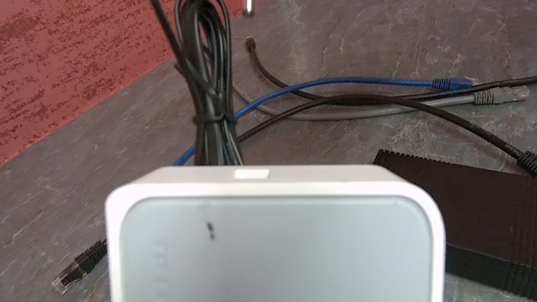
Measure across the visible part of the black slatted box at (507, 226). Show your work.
Actual span ≈ 6.8 cm
Opposite edges: (497, 288), (517, 174)
Span in the image = √((517 - 497)² + (288 - 174)²) = 116 px
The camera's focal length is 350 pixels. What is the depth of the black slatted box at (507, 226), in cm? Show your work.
Depth = focal length · actual span / span in the image = 350 · 6.8 / 116 = 20.5 cm
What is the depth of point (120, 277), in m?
0.073
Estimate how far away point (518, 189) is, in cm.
21.4
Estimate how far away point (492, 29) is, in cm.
41.8
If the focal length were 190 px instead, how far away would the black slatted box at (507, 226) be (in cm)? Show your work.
Depth = focal length · actual span / span in the image = 190 · 6.8 / 116 = 11.1 cm
